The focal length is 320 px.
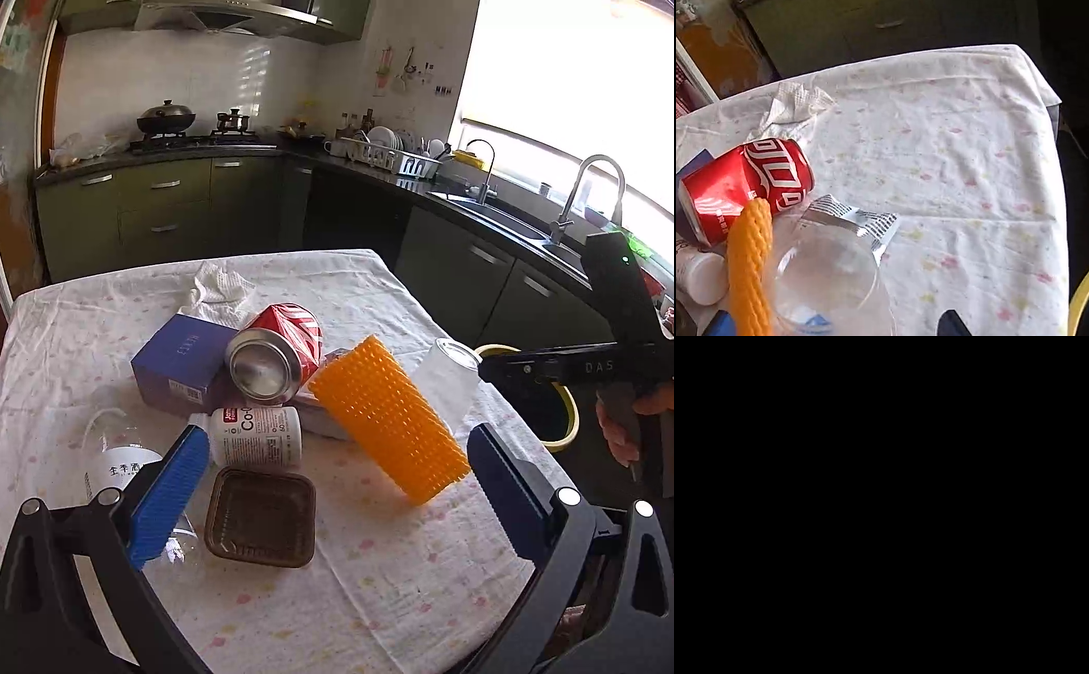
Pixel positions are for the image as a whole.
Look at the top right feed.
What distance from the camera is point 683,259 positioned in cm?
21.9

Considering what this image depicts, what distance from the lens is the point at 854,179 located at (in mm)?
294

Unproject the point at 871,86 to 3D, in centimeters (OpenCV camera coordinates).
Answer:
(-1.2, -10.3, 39.4)

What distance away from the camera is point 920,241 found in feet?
0.754

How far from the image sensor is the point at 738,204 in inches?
9.13

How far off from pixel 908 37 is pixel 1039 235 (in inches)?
56.84

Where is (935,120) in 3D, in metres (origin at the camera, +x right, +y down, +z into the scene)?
(0.055, -0.050, 0.326)

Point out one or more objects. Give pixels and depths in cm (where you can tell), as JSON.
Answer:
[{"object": "red cola can", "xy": [746, 195]}, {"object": "orange bumpy sleeve", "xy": [754, 314], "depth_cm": 15.2}, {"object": "clear plastic cup", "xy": [834, 304]}]

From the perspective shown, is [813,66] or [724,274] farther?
[813,66]

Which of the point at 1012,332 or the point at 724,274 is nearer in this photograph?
the point at 1012,332

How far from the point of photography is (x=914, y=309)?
0.635 feet

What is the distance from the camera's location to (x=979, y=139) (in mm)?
290

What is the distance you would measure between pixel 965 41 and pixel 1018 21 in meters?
0.297

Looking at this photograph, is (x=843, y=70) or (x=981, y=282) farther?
(x=843, y=70)

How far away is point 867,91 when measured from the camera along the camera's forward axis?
0.393m

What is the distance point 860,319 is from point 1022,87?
285 mm

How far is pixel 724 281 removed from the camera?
0.234 m

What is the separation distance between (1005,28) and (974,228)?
150.9 cm
